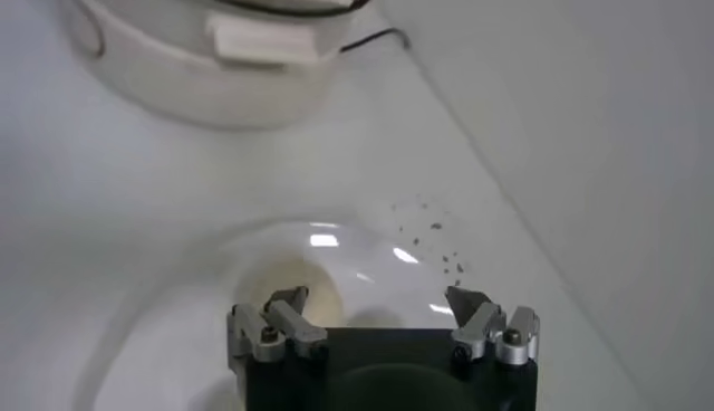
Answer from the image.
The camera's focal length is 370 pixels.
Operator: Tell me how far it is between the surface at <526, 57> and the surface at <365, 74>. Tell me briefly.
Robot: I get 21.7 centimetres.
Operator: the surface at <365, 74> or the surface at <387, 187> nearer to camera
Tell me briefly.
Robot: It's the surface at <387, 187>.
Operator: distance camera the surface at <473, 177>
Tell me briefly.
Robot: It's about 51.3 centimetres away.
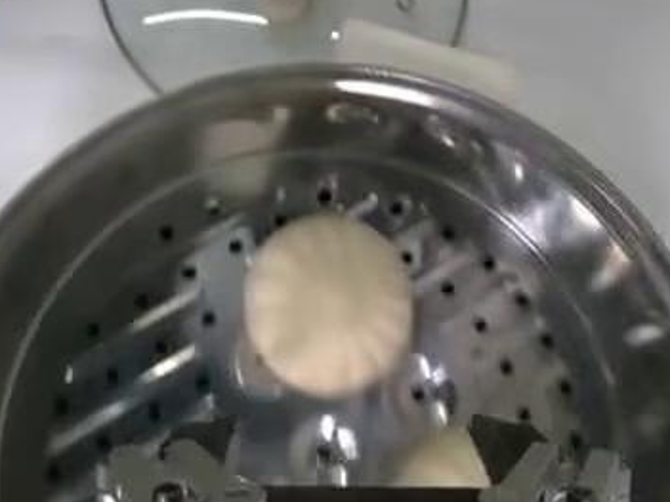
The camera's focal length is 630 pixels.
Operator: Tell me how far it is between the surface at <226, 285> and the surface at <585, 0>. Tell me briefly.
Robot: I get 40.8 centimetres.
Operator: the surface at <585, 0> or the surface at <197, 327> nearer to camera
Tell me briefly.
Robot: It's the surface at <197, 327>.
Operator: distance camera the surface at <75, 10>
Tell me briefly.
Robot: It's about 47.6 centimetres away.
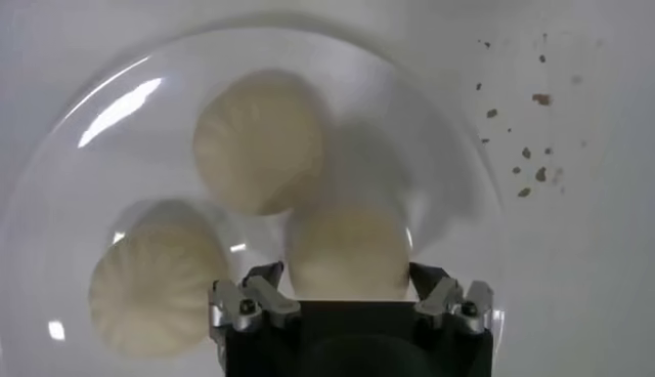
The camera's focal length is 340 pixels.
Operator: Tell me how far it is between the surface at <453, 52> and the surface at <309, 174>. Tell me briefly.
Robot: I get 14.1 centimetres.
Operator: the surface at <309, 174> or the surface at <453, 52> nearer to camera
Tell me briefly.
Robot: It's the surface at <309, 174>.
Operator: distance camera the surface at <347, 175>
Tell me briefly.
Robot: It's about 23.5 centimetres away.
